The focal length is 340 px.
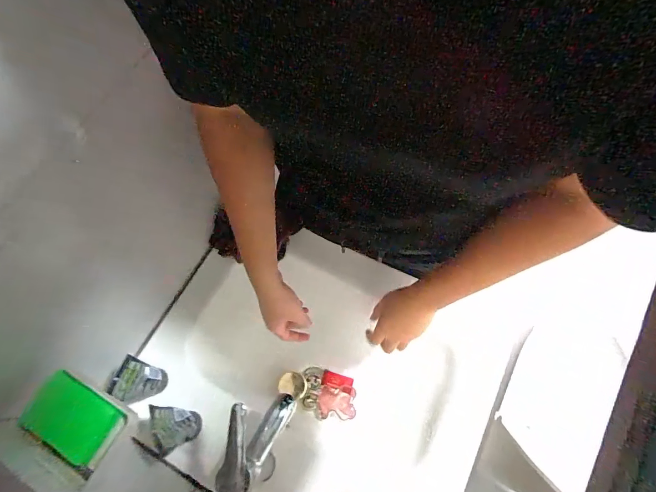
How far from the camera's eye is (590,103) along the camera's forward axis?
28.3 centimetres

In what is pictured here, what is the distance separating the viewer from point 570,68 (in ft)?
0.946

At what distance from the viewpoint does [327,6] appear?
1.153ft

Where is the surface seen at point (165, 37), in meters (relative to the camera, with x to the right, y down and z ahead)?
(-0.149, -0.191, 0.315)

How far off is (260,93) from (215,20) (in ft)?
0.265

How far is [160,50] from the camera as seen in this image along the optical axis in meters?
0.323

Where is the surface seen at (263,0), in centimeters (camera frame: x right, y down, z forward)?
(-6.4, -24.1, 33.9)

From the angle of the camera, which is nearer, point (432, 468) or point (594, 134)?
point (594, 134)

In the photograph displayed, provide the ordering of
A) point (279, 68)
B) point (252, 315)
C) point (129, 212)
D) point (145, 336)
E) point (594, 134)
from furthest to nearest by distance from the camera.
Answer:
point (252, 315), point (145, 336), point (129, 212), point (279, 68), point (594, 134)

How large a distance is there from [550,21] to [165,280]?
2.136 feet

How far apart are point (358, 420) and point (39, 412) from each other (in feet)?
1.676

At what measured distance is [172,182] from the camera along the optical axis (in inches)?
23.78

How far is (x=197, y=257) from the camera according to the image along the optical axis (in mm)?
696

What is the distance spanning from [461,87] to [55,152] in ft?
1.636

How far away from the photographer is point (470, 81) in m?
0.349

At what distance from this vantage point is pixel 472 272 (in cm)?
45.9

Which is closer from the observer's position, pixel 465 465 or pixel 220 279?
pixel 465 465

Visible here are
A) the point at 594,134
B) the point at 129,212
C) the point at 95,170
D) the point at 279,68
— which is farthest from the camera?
the point at 129,212

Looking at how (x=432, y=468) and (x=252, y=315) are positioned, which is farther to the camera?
(x=252, y=315)

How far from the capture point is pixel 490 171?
1.181ft

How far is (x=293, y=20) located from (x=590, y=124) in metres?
0.295

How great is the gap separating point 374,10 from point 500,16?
0.393ft

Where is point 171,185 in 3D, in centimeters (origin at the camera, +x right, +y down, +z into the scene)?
(-27.4, -10.6, 60.4)
